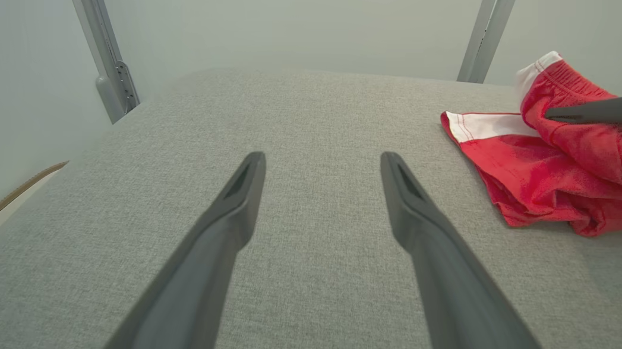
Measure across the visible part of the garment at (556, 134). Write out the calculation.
Actual size: about 15.3 cm
Opposite edges: (520, 71), (611, 231)
Size in the image = sqrt((611 - 520)^2 + (231 - 71)^2) = 184 px
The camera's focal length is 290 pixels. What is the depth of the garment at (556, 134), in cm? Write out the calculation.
Depth = focal length * actual size / size in the image = 290 * 15.3 / 184 = 24.1 cm
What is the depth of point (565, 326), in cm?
18.0
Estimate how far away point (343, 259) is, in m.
0.212
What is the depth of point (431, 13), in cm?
70.1
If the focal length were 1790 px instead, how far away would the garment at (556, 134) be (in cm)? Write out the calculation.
Depth = focal length * actual size / size in the image = 1790 * 15.3 / 184 = 148.8 cm
